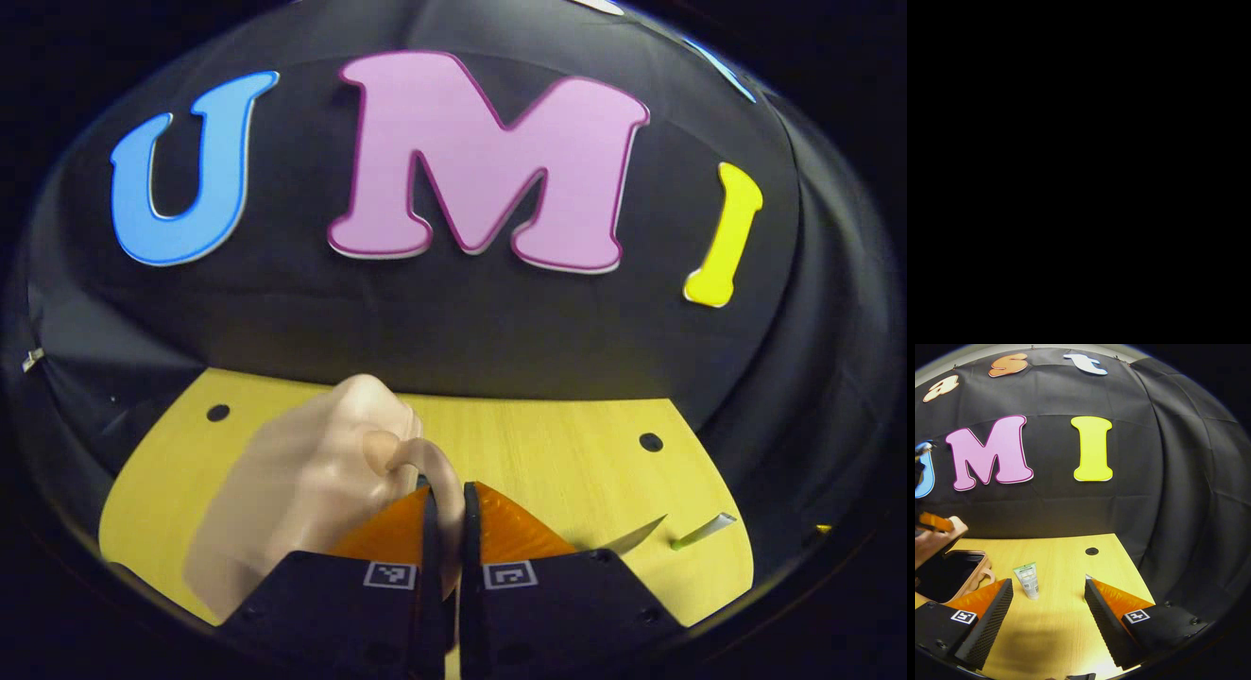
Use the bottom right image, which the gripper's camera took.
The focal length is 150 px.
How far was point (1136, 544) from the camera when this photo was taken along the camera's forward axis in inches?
31.46

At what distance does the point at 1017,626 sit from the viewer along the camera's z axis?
233mm

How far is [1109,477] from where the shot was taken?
0.609 m

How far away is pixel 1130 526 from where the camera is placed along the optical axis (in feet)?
2.441

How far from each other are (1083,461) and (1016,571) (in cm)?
49.0

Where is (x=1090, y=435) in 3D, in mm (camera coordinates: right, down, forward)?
(49, -340, 522)

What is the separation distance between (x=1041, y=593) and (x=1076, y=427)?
0.665 meters

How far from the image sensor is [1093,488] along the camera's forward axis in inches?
24.30

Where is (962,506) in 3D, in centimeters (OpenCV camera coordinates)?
(-53.5, -3.6, 51.2)

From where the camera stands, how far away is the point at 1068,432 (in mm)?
499

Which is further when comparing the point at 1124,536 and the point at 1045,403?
the point at 1124,536

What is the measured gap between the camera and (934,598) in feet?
0.667

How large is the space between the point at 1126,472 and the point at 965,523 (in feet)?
2.640

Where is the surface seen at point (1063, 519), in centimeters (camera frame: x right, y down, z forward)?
(-8.5, 3.9, 65.6)

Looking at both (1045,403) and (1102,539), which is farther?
(1102,539)

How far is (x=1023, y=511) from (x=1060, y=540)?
23.2 centimetres

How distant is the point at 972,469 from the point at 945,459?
16.2cm

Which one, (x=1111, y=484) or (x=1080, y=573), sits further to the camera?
(x=1111, y=484)

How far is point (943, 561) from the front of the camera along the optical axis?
37.8 centimetres

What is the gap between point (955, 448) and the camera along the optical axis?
389 millimetres

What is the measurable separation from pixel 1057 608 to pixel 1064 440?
2.055 feet
